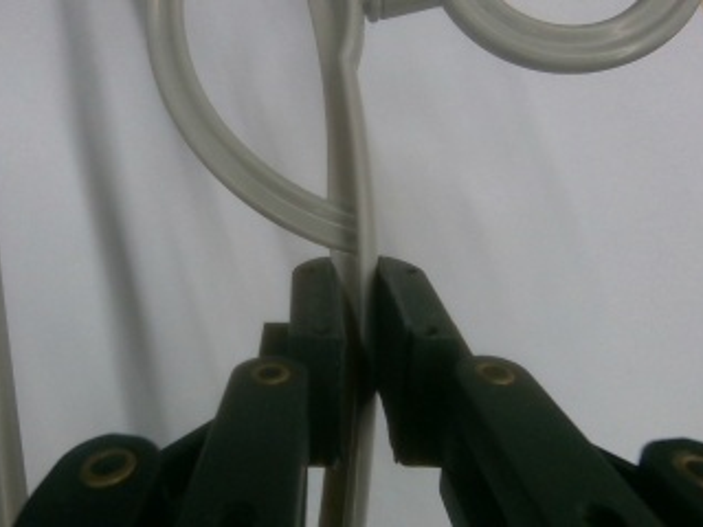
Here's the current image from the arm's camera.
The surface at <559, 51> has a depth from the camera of 3.8 in.
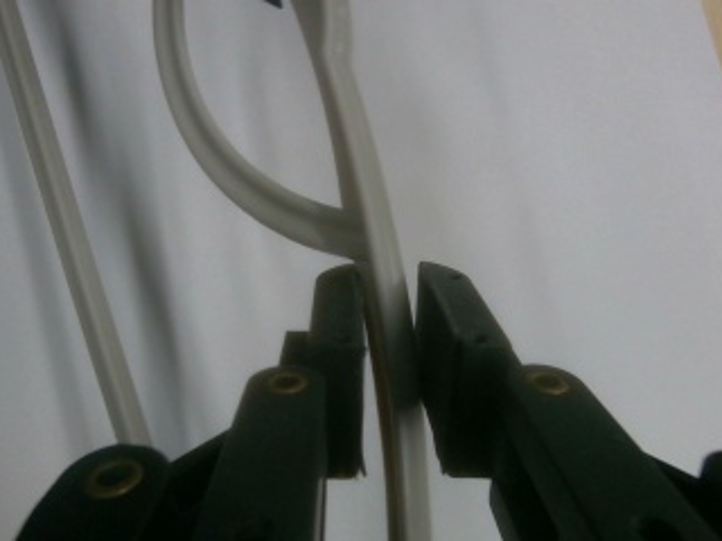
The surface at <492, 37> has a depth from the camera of 11.4 in.
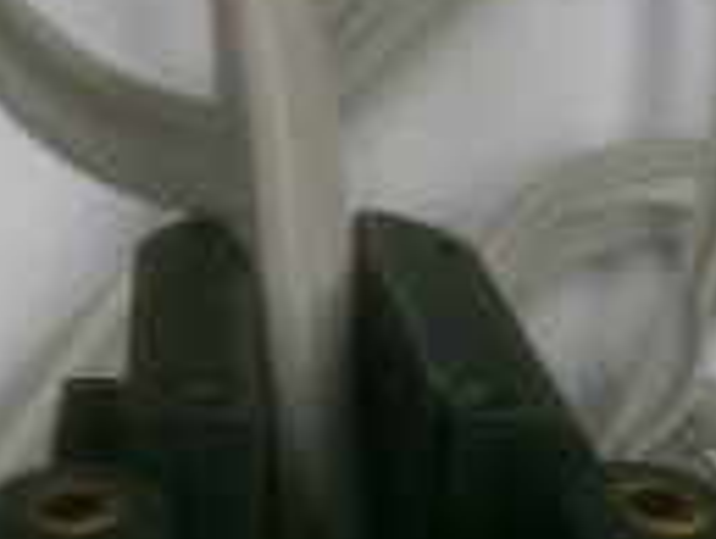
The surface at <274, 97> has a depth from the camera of 3.9 in.
